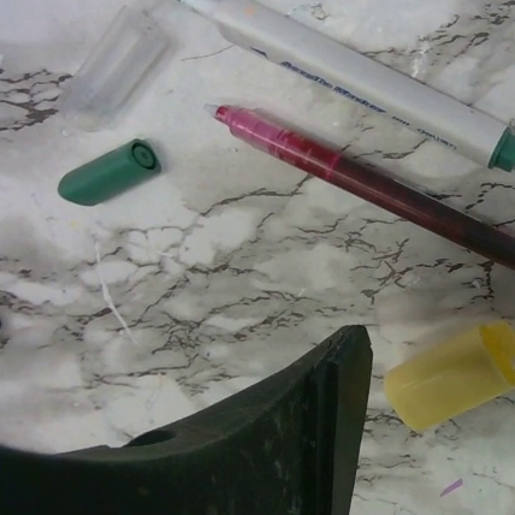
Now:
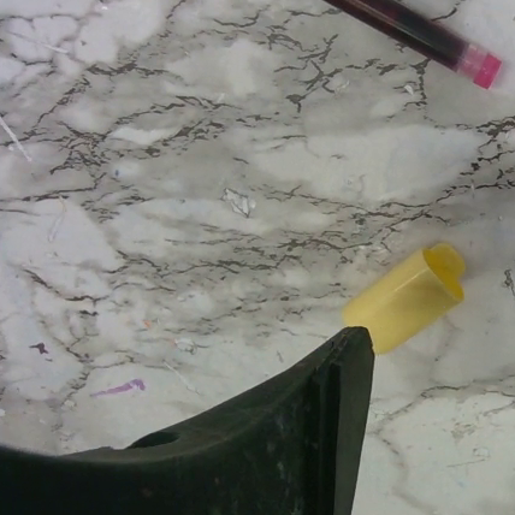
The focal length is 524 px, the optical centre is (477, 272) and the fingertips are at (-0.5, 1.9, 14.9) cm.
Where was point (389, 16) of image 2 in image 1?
[454, 224]
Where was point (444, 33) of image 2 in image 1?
[509, 238]
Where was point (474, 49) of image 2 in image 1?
out of view
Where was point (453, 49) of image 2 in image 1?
out of view
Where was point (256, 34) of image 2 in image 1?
[335, 239]
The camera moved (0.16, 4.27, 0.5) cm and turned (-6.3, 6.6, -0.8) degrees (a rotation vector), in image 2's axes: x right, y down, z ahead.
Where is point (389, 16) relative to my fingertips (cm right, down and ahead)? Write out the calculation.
In image 1: (454, 224)
Lens distortion: small
Corrected for the turn = (454, 224) rotated by (6.3, -6.6, 0.8) degrees = (393, 163)
Shift in y = 163 − 16 = 147 px
Pixels from centre = 163 − 272 = -109 px
Depth = (focal length × move down − pixels from centre × move ahead) / shift = (524 × 4.27 − (-109) × 0.5) / 147 = (2237.48 − (-54.5)) / 147 = 2291.98 / 147 = 15.6 cm
Right of the camera = (x − centre x) × depth / focal length = (389 − 477) × 15.6 / 524 = -2.6 cm
Down from the camera = (y − centre y) × depth / focal length = (16 − 272) × 15.6 / 524 = -7.6 cm
Offset = (right, down, depth) − fingertips = (-2.6, -7.6, 15.6) − (-0.5, 1.9, 14.9) = (-2.1, -9.5, 0.7) cm
Is that point where the fingertips would close? no
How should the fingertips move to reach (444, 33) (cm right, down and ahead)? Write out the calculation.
In image 1: (509, 238)
Lens distortion: small
Corrected for the turn = (509, 238) rotated by (6.3, -6.6, 0.8) degrees = (449, 179)
Shift in y = 179 − 33 = 146 px
Pixels from centre = 179 − 272 = -93 px
Depth = (focal length × move down − pixels from centre × move ahead) / shift = (524 × 4.27 − (-93) × 0.5) / 146 = (2237.48 − (-46.5)) / 146 = 2283.98 / 146 = 15.6 cm
Right of the camera = (x − centre x) × depth / focal length = (444 − 477) × 15.6 / 524 = -1.0 cm
Down from the camera = (y − centre y) × depth / focal length = (33 − 272) × 15.6 / 524 = -7.1 cm
Offset = (right, down, depth) − fingertips = (-1.0, -7.1, 15.6) − (-0.5, 1.9, 14.9) = (-0.5, -9.0, 0.7) cm
Is that point where the fingertips would close? no
